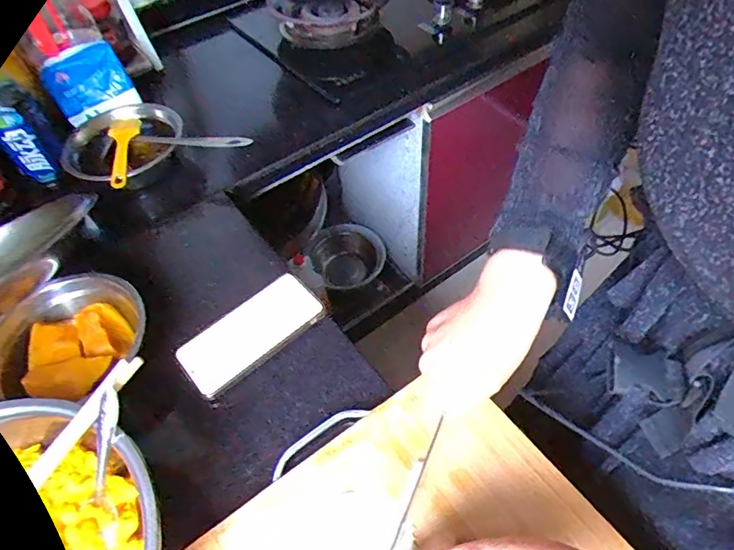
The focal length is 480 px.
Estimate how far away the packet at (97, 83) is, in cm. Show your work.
Endpoints: (68, 48), (103, 113)
Actual size ≈ 9.8 cm
Apparent size = √((103 − 68)² + (113 − 48)²) = 74 px
Distance = focal length × actual size ÷ apparent size = 480 × 9.8 ÷ 74 = 63.6 cm
